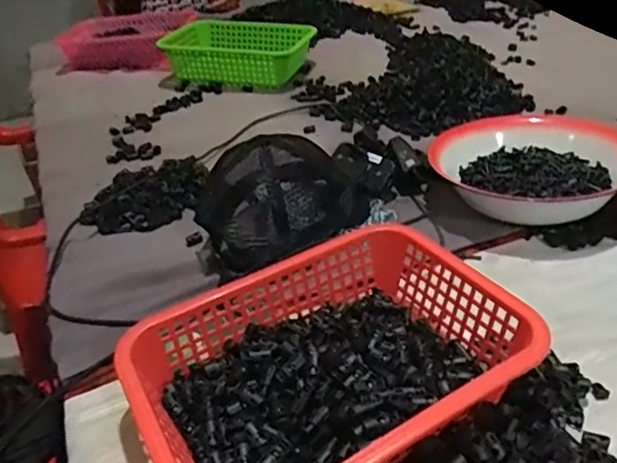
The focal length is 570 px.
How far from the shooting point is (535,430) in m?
0.43

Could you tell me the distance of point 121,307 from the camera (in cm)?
61.6

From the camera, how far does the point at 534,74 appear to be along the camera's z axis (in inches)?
45.15

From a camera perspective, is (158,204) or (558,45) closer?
(158,204)

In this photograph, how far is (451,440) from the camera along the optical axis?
0.41 m

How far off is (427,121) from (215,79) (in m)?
0.45

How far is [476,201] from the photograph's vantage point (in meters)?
0.71

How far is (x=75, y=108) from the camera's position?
103.8 centimetres

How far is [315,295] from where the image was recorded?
55.8cm

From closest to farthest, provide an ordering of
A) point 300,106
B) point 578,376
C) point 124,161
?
point 578,376
point 124,161
point 300,106

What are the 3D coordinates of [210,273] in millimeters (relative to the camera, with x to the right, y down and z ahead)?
(-109, 46, 640)

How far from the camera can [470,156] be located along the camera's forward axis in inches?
31.41

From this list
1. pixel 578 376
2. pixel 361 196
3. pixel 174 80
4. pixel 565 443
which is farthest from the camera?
pixel 174 80

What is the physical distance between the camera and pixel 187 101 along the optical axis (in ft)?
3.60

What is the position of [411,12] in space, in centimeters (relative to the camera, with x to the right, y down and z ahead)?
(28.0, -59.5, 155.6)

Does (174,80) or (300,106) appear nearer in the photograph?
(300,106)

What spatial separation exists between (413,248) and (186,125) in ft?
1.91

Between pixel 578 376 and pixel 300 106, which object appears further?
pixel 300 106

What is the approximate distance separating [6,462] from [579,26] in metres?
1.44

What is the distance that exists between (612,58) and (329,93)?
2.034 feet

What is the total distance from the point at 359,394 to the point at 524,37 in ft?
3.80

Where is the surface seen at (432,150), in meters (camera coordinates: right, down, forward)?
(0.164, -0.108, 0.758)

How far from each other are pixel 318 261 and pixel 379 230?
68 mm
